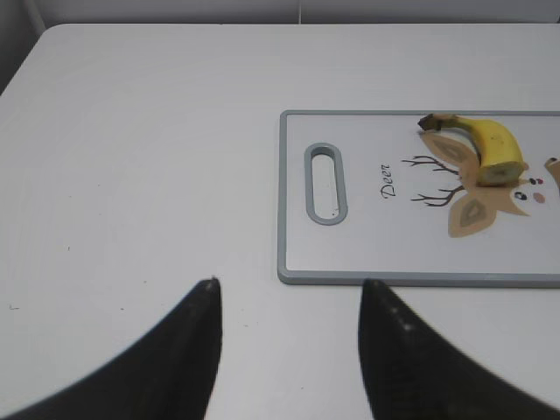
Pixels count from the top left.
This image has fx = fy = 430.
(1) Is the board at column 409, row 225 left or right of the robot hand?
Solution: right
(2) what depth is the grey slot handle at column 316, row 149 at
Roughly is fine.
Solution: approximately 474 mm
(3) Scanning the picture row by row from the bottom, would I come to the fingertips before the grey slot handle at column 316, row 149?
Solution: yes
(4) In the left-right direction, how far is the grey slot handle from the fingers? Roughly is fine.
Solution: 33 mm to the right
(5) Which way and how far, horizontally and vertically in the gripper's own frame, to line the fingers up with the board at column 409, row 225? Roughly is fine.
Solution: 116 mm to the right, then 95 mm down
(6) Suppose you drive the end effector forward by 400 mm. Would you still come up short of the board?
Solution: no
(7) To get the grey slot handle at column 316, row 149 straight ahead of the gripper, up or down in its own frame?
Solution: down
